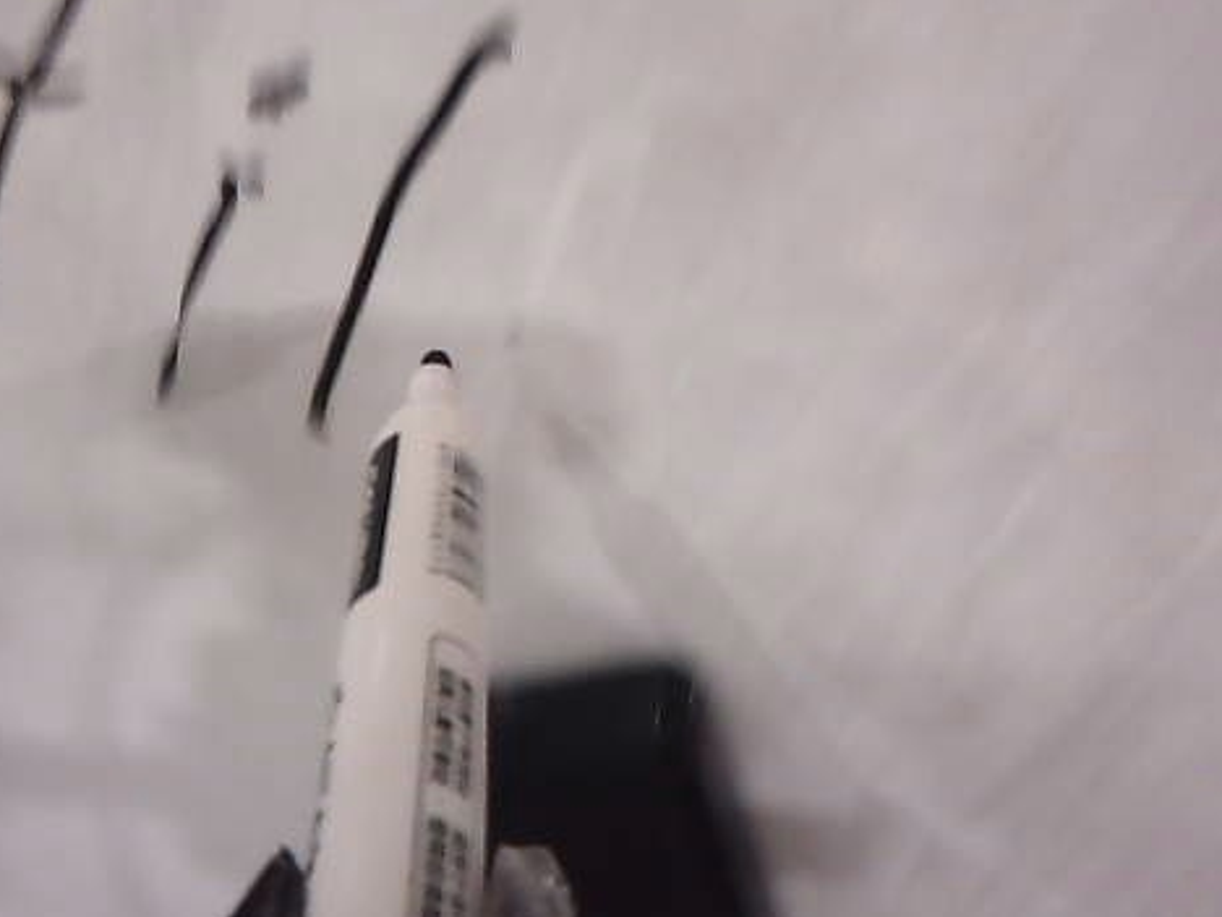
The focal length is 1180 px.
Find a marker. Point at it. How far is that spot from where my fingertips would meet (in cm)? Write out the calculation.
Where the fingertips would meet: at (387, 889), depth ≈ 9.6 cm
Marker: at (392, 915), depth ≈ 8.7 cm
Ahead = object depth - fingertip depth = 8.7 - 9.6 = -0.9 cm
Right of the fingertips ≈ 0.1 cm
Down from the fingertips ≈ -0.1 cm
Total distance = √(ahead² + right² + down²) = √((-0.9)² + 0.1² + (-0.1)²) = 0.9 cm
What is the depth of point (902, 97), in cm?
17.1
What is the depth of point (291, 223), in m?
0.194
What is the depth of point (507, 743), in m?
0.216
